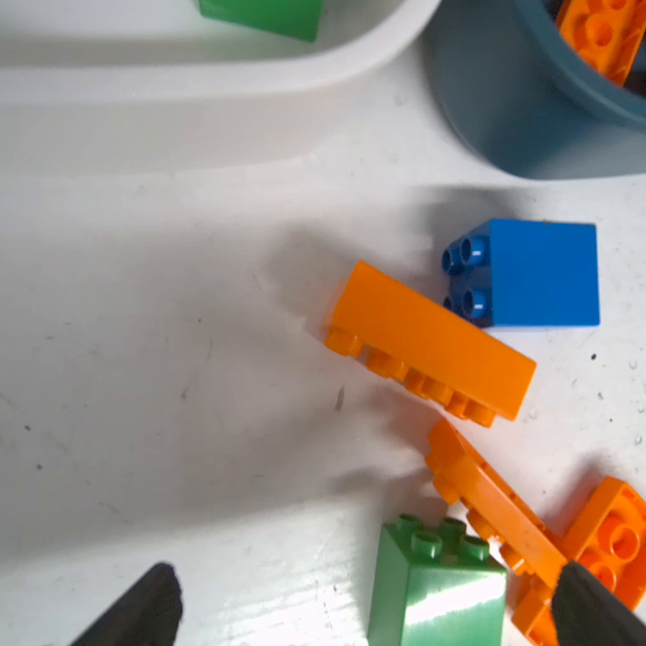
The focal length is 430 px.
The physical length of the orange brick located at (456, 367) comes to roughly 6.3 centimetres.
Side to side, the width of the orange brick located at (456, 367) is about 2.7 centimetres.
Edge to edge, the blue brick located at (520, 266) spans 3.1 centimetres.
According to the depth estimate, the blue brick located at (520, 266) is 13.3 centimetres from the camera.
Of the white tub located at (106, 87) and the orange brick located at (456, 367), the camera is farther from the orange brick.
